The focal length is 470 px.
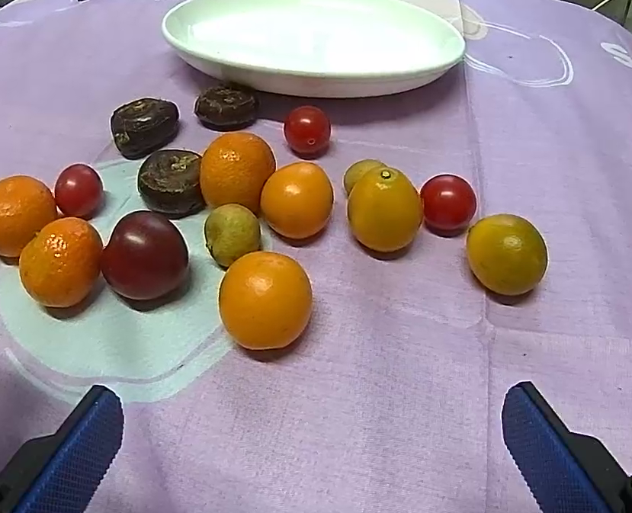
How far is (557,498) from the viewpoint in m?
0.08

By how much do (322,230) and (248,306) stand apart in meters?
0.08

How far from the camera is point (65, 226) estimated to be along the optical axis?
190 mm

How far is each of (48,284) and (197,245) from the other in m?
0.08

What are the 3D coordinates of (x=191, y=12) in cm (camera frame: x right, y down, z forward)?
(-11.6, -22.8, 38.7)

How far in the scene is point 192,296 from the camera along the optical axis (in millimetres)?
210

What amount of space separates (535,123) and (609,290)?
16.3 cm

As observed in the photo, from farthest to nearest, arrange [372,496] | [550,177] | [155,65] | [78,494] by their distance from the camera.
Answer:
[155,65], [550,177], [372,496], [78,494]

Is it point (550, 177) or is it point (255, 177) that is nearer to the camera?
point (255, 177)

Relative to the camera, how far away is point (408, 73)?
0.29 m

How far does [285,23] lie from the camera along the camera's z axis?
42.5 centimetres

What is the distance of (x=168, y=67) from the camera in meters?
0.36

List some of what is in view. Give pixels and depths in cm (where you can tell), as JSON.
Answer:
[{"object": "dark red plum", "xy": [145, 255], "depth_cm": 18.9}, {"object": "empty white oval plate", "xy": [190, 42]}]

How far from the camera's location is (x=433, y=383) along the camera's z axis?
18.5 centimetres

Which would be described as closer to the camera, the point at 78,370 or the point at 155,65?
the point at 78,370

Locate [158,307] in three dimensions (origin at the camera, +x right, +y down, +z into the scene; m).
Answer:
(-0.071, 0.023, 0.205)

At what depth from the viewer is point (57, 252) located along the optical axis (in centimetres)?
18.2

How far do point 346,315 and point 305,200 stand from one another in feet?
0.19
